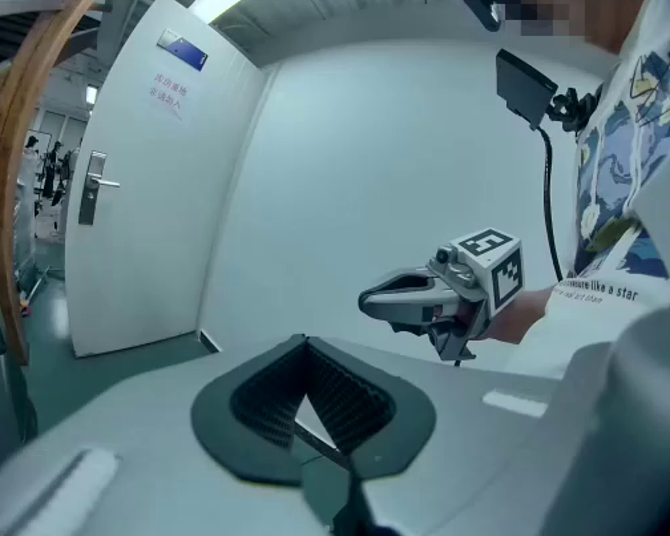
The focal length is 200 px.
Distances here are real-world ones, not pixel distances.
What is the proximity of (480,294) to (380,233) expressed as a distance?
2.235 feet

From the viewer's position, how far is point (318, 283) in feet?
3.19

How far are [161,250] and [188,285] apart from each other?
33.4 centimetres

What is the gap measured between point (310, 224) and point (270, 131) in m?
0.67

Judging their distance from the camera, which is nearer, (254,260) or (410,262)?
(410,262)

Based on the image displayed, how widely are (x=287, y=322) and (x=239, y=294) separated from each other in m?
0.37

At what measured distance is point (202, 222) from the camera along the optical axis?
107.4 centimetres

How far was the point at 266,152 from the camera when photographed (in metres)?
1.03

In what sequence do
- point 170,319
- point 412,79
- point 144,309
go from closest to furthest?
point 412,79 < point 144,309 < point 170,319

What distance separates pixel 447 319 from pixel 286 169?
1.05 m

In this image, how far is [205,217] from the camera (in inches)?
42.33

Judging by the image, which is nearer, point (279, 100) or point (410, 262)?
point (410, 262)

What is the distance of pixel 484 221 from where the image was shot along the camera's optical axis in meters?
0.72

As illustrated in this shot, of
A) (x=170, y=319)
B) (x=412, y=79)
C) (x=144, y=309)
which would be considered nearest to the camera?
(x=412, y=79)

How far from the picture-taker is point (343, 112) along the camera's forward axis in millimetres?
859

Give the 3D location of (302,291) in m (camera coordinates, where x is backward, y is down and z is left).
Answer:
(-1.003, 0.123, 0.162)

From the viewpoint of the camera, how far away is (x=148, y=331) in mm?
954

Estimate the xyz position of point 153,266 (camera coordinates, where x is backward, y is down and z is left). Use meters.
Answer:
(-0.872, 0.024, 1.021)

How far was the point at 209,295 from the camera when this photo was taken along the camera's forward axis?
4.111ft

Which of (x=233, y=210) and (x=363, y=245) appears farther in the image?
(x=233, y=210)

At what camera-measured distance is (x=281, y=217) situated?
40.08 inches

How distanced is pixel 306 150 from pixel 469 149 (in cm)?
78.6

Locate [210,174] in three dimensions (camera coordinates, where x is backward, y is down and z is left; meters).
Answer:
(-0.985, -0.556, 0.747)
